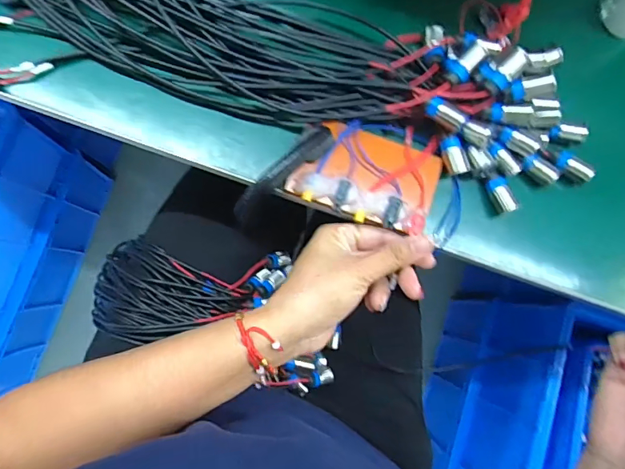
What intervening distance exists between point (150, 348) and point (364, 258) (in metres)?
0.167

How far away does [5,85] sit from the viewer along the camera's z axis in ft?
1.162

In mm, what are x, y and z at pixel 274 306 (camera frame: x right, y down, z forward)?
(-28, 53, 331)

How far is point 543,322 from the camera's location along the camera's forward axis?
0.732 m

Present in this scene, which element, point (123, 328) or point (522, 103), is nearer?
point (522, 103)

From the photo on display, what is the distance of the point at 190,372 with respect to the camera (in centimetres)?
31.3

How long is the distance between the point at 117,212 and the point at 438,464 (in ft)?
2.940

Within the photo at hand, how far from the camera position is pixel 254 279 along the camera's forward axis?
1.610 feet

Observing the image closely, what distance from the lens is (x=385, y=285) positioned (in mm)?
366

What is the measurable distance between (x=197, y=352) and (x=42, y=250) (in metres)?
0.687

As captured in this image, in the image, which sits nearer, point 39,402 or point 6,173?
point 39,402

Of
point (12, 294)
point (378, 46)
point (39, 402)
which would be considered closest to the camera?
point (39, 402)

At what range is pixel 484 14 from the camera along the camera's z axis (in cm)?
41.1

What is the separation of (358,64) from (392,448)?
38.9 cm

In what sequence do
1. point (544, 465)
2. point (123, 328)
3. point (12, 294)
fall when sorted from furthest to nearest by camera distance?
point (12, 294)
point (544, 465)
point (123, 328)

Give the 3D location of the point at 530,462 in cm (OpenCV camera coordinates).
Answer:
(31.5, 32.9, 67.0)

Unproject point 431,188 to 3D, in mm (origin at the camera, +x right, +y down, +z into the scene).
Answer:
(98, -39, 373)

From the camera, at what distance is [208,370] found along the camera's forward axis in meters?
0.315

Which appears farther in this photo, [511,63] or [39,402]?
[511,63]

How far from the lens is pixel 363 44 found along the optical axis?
15.16 inches

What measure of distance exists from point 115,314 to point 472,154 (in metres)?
0.389

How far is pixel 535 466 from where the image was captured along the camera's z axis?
0.657m

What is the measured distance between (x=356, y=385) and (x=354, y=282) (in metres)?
0.211
